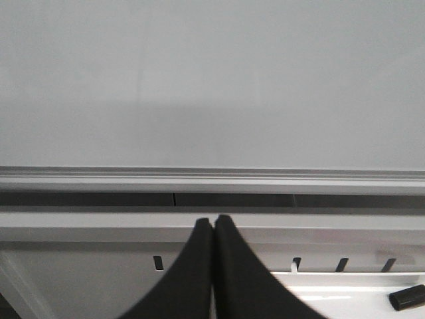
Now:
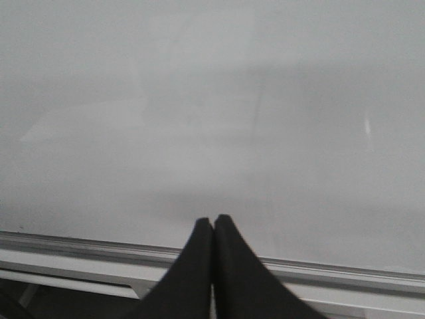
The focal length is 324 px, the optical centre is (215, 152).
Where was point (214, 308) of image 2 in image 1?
on the gripper
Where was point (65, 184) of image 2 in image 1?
out of view
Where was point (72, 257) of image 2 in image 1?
out of view
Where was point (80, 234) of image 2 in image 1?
out of view
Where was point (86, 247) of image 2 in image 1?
out of view
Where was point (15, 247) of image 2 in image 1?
out of view
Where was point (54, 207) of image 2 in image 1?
out of view
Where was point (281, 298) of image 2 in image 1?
on the gripper
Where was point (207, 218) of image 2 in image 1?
on the gripper
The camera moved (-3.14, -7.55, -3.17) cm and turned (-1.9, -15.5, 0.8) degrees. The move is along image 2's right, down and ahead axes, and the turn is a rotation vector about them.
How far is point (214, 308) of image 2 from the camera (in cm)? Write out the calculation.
Match in image 1: it moves with the camera, so can't triangulate
Estimated depth ≈ 9.7 cm
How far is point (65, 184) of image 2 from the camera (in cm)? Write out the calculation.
Match in image 1: out of view, so can't triangulate
Estimated depth ≈ 29.8 cm
